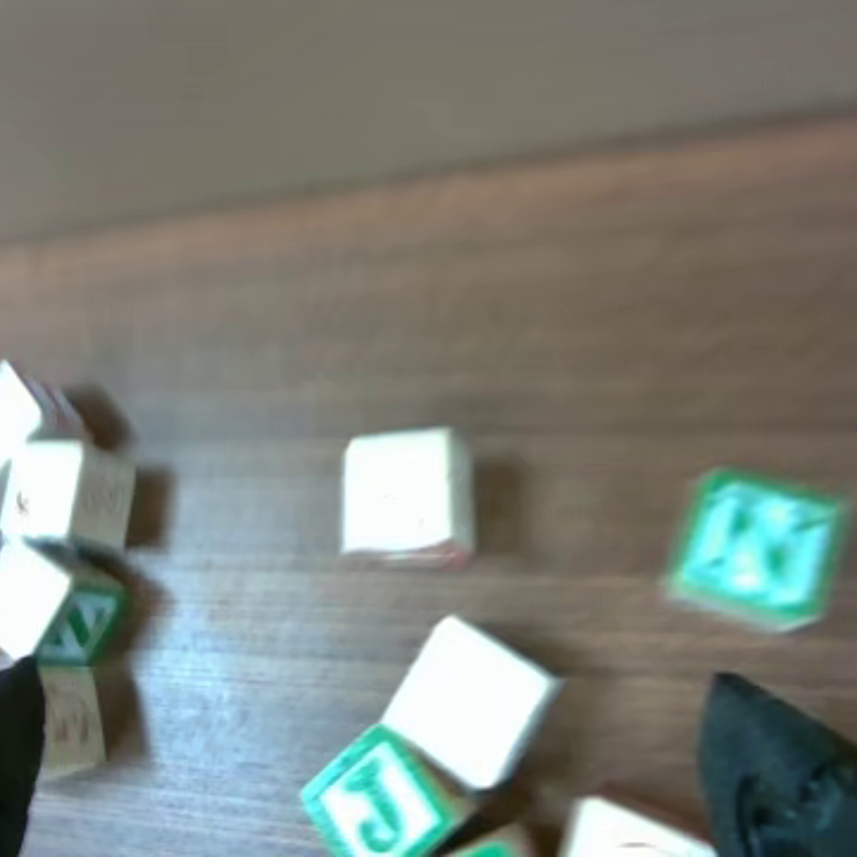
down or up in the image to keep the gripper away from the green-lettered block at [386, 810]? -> up
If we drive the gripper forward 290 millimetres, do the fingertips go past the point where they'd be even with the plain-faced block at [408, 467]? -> Yes.
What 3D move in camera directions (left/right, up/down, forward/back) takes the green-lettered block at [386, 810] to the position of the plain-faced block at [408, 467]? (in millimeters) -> 6 to the right / 82 up / 25 forward
